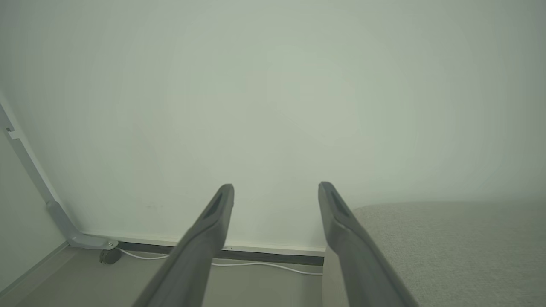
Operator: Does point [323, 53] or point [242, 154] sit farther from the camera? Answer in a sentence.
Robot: Of the two, point [323, 53] and point [242, 154], the farther is point [242, 154].
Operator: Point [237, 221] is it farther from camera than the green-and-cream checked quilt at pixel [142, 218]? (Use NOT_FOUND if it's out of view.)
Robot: NOT_FOUND
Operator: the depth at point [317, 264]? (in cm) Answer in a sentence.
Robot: From where the picture was taken, point [317, 264] is about 70.0 centimetres away.
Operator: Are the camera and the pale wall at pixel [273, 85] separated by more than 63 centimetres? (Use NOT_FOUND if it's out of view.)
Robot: Nope
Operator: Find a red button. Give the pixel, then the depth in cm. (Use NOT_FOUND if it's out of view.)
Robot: NOT_FOUND
